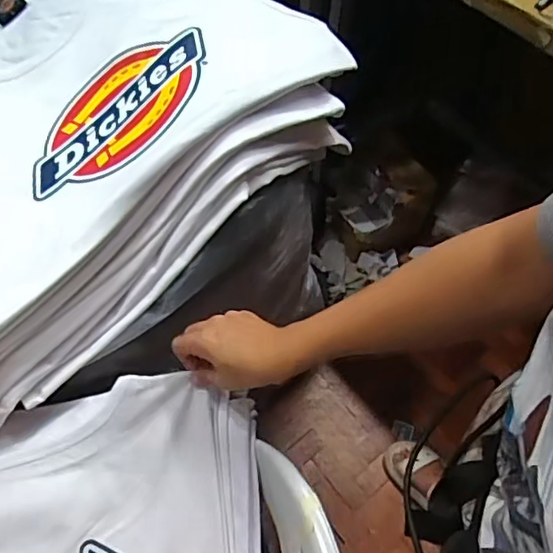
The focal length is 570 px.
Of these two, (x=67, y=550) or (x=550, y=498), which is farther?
(x=67, y=550)

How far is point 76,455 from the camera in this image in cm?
53.1

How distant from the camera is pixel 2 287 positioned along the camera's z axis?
50.3cm

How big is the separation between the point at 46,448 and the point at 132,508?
0.099 metres

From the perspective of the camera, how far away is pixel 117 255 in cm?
54.2

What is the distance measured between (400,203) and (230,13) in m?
0.808

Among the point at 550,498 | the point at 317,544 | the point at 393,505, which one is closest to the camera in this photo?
the point at 550,498

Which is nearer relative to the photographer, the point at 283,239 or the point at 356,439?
the point at 283,239

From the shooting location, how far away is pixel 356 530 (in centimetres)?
117.1

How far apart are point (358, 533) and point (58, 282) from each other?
0.907m

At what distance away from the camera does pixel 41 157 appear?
567 millimetres

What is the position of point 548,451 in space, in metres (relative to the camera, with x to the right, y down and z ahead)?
(0.129, 0.083, 0.281)

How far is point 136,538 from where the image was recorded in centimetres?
52.8

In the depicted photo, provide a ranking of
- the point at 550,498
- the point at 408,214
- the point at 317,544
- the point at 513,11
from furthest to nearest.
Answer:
the point at 408,214, the point at 513,11, the point at 317,544, the point at 550,498

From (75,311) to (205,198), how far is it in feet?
0.544

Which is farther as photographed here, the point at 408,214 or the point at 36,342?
the point at 408,214

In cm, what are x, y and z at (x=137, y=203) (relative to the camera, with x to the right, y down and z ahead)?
(-13.1, -6.9, 52.4)

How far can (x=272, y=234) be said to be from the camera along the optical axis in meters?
0.652

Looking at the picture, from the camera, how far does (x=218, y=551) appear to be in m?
0.526

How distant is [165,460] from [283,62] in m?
0.417

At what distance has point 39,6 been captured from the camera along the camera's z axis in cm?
62.0

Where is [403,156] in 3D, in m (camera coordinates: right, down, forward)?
(0.294, -0.283, 1.329)
